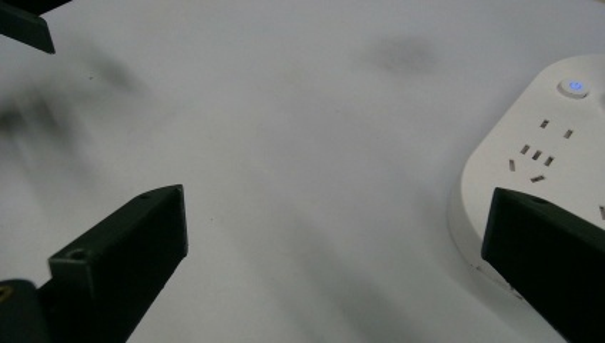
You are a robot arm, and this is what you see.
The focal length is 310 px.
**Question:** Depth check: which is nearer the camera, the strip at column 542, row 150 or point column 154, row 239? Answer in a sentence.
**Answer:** Depth-wise, of the strip at column 542, row 150 and point column 154, row 239, the nearer is point column 154, row 239.

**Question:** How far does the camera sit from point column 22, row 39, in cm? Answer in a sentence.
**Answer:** From the lens, point column 22, row 39 is about 24.3 cm away.

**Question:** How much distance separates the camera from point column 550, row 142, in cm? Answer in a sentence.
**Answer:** The distance from the camera to point column 550, row 142 is 17.6 cm.

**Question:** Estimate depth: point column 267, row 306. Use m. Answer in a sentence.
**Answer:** The z-distance from the camera to point column 267, row 306 is 0.182 m.

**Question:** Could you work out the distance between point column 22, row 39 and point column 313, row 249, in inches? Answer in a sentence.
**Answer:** In the real scene, point column 22, row 39 and point column 313, row 249 are separated by 11.0 in, point to point.

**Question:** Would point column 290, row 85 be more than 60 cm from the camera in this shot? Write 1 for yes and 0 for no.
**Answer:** 0

